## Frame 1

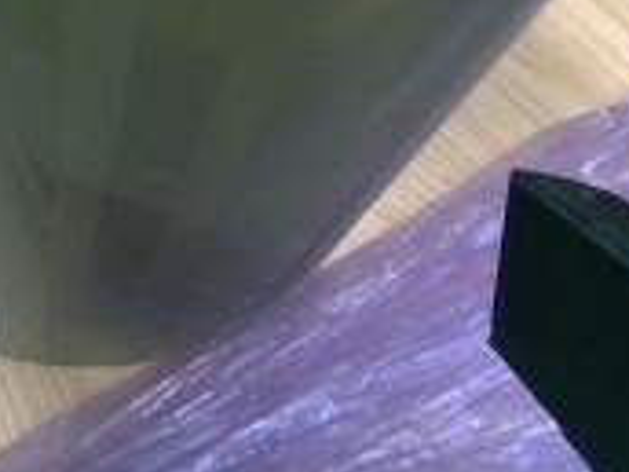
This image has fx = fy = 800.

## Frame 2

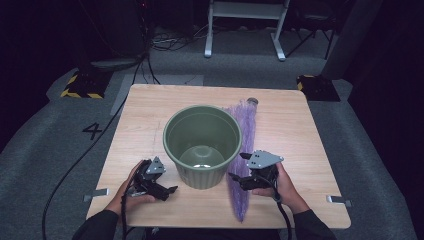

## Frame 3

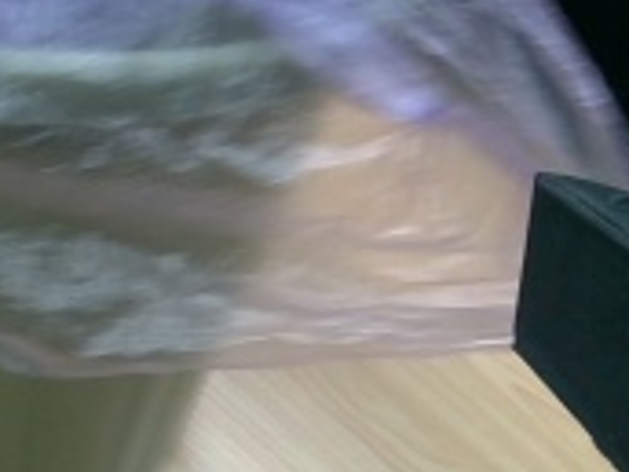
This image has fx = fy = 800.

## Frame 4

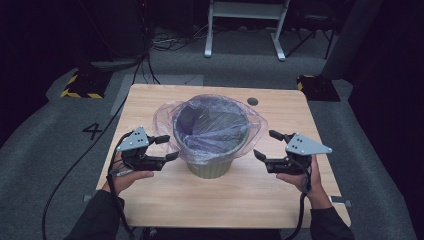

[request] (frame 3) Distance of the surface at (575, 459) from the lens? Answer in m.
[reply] 0.367 m
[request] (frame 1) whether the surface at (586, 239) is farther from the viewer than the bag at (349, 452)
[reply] no
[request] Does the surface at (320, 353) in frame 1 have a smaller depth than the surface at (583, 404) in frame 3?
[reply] no
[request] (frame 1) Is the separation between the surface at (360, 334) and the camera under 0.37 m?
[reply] yes
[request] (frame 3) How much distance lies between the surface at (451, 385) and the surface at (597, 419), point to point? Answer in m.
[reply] 0.290 m
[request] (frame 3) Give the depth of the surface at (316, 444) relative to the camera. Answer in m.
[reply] 0.330 m
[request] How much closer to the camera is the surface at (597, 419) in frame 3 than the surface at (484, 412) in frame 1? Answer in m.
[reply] 0.126 m
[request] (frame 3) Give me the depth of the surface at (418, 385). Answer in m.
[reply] 0.370 m
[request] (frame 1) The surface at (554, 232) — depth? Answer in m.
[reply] 0.094 m
